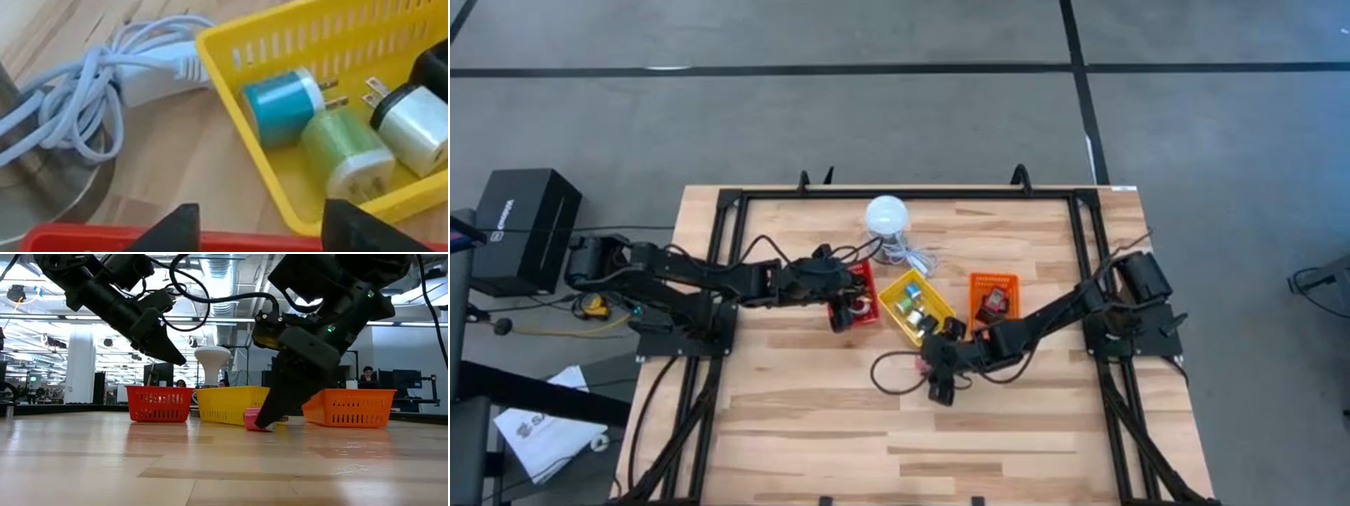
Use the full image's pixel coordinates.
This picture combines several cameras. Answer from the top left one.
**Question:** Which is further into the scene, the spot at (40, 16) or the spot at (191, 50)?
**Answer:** The spot at (40, 16)

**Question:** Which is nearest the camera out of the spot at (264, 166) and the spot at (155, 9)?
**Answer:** The spot at (264, 166)

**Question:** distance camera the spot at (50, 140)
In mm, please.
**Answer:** 209 millimeters

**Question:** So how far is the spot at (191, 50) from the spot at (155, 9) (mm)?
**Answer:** 86 millimeters

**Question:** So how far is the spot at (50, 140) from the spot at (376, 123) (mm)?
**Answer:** 154 millimeters

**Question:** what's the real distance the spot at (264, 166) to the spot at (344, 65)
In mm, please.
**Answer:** 107 millimeters

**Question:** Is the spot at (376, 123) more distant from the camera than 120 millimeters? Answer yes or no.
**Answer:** Yes

